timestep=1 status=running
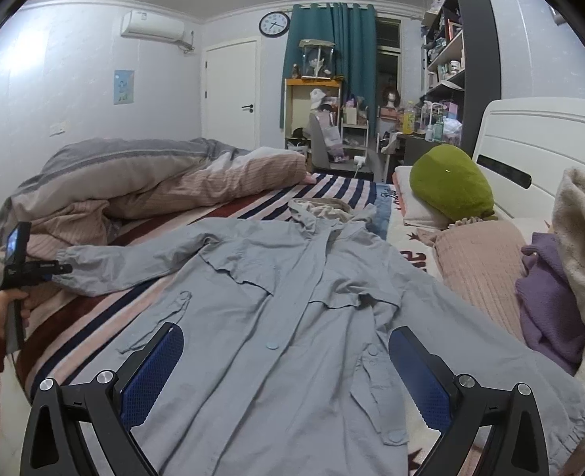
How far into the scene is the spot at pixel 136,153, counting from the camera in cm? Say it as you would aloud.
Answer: fifty-five centimetres
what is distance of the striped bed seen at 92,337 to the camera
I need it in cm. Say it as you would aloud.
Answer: twenty-eight centimetres
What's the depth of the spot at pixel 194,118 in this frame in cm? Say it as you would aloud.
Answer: three hundred four centimetres
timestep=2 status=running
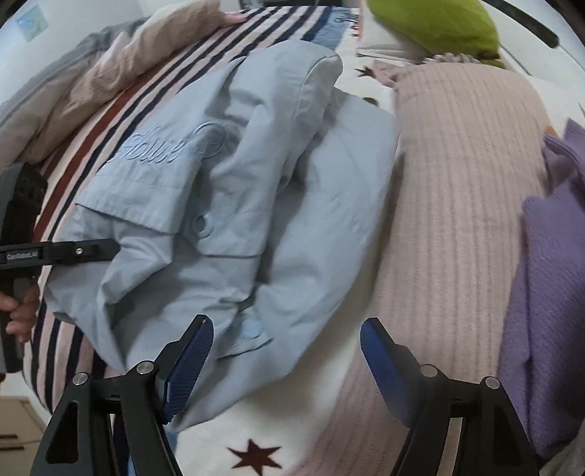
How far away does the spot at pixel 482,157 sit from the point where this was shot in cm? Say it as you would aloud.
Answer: seventeen centimetres
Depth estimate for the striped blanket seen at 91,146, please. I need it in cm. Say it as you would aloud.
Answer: thirty-nine centimetres
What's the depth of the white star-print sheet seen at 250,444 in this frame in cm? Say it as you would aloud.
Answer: seventeen centimetres
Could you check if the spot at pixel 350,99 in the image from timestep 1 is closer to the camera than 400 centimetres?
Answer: yep
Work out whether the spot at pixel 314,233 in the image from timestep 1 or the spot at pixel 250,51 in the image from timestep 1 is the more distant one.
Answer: the spot at pixel 250,51 in the image from timestep 1
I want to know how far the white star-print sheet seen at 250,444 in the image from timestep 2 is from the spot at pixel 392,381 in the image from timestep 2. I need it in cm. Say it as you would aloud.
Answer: nineteen centimetres
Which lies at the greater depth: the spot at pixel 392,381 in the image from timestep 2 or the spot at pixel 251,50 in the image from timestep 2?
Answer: the spot at pixel 251,50 in the image from timestep 2
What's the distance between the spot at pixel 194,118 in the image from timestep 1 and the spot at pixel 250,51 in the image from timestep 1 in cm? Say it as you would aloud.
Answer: one hundred twenty-six centimetres
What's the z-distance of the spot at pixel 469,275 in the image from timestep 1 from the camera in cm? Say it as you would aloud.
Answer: forty centimetres
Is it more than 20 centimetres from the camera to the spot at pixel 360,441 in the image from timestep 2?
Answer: nope
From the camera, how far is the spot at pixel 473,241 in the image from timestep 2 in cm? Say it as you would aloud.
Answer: sixteen centimetres
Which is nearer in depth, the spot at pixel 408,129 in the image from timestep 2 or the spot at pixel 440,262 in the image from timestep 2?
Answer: the spot at pixel 440,262 in the image from timestep 2
